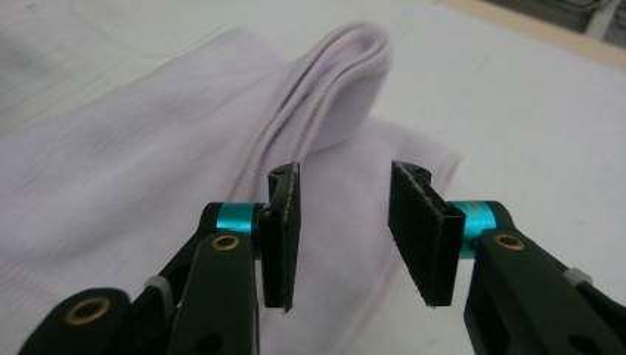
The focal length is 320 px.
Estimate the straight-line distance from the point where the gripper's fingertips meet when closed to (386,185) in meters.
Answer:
0.089

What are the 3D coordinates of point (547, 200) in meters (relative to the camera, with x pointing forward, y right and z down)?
(0.192, 0.141, 0.014)

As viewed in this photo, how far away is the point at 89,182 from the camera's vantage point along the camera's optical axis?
0.165m

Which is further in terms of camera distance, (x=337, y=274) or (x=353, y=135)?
(x=353, y=135)

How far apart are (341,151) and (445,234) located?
133mm

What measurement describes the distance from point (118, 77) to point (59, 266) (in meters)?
0.150

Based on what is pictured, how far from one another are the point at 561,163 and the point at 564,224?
4.7 cm

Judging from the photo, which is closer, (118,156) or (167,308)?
(167,308)

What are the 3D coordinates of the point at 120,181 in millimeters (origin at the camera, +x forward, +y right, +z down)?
(166, -100, 2)

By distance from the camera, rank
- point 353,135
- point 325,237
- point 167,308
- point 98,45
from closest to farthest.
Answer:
point 167,308 → point 325,237 → point 353,135 → point 98,45

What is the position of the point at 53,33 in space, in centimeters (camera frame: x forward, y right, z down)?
(27.1, -22.0, -12.2)

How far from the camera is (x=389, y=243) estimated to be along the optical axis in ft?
0.571

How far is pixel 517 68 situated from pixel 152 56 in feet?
0.967

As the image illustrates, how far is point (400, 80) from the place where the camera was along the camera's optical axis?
24.7 centimetres

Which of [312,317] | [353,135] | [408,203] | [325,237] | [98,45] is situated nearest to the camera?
[408,203]

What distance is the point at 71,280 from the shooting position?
0.496 ft

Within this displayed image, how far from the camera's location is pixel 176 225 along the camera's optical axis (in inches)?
6.37

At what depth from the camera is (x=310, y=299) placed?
15.7 centimetres

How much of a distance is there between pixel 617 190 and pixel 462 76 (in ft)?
0.410

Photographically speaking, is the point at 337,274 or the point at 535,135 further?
the point at 535,135

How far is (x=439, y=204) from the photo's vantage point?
77 millimetres

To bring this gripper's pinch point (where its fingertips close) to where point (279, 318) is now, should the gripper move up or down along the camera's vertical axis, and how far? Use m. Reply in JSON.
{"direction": "down", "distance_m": 0.061}

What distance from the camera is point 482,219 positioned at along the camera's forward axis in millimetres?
77

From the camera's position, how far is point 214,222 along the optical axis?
78 millimetres

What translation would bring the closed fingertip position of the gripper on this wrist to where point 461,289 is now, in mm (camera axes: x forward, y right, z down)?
(49, 66, 50)

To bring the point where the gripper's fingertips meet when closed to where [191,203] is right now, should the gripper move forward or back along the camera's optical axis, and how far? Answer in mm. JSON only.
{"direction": "forward", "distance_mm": 53}

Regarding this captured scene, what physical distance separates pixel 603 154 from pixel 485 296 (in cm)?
21.8
